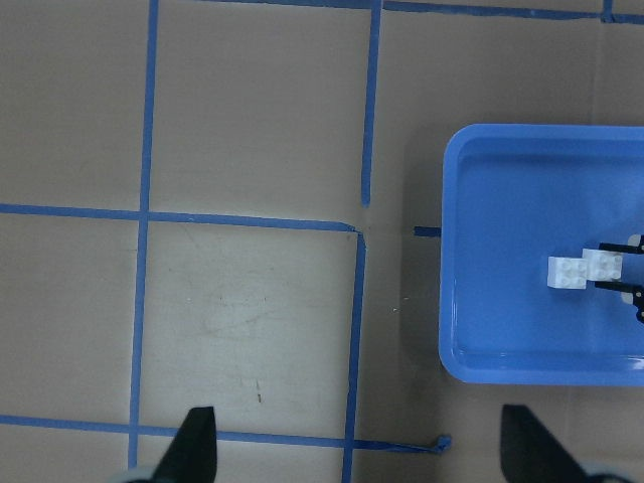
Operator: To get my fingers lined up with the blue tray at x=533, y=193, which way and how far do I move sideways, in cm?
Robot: 21.1 right
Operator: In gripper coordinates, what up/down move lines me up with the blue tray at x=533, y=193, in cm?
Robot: 7.2 up
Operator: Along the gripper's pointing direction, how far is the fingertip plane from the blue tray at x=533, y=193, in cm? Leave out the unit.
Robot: 35.6
